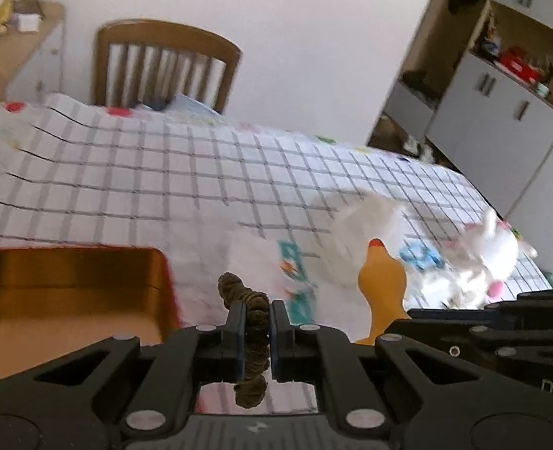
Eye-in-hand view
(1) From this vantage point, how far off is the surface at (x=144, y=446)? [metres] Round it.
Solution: 0.05 m
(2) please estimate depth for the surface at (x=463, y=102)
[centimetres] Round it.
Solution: 239 cm
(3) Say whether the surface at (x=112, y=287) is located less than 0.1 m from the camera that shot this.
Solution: Nope
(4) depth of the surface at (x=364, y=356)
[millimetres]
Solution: 90 mm
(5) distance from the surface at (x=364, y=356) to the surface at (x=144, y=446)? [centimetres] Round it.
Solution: 6 cm
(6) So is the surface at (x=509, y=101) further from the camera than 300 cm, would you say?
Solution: Nope
